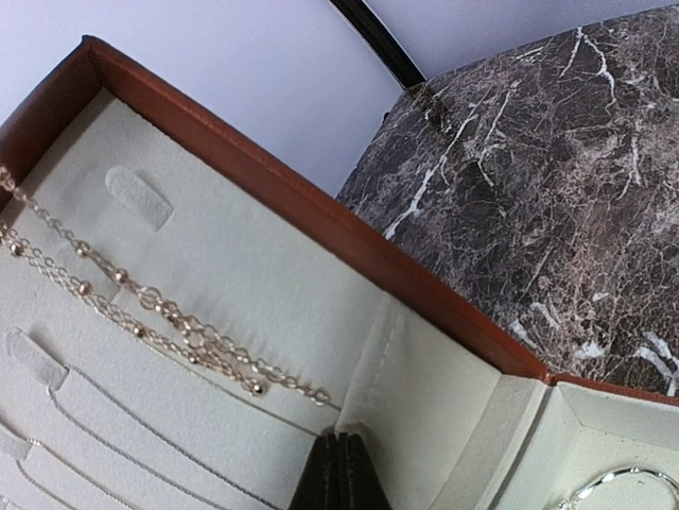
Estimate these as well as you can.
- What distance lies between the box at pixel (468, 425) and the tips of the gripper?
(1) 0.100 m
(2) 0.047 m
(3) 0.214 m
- 2
